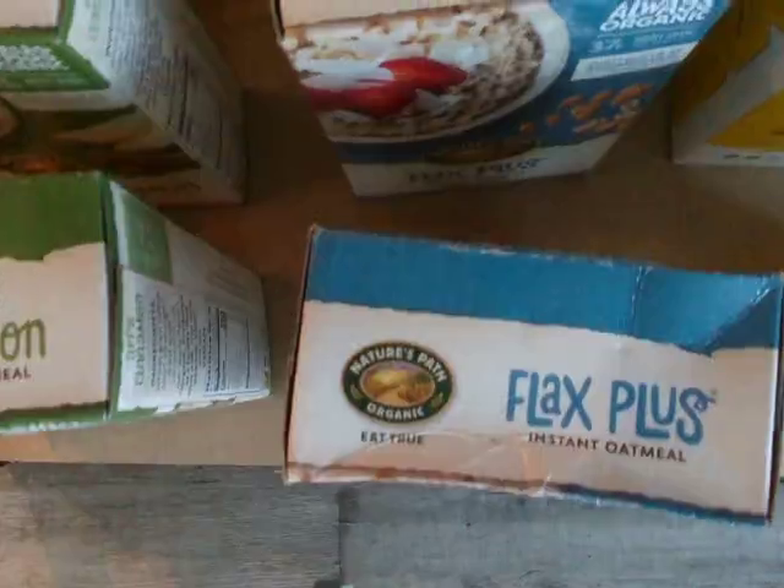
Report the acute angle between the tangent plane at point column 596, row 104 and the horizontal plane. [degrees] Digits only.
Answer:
89
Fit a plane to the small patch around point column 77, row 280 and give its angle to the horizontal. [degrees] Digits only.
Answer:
2
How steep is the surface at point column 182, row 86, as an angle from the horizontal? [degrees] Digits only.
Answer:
89
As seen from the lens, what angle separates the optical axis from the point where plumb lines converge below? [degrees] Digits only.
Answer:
6
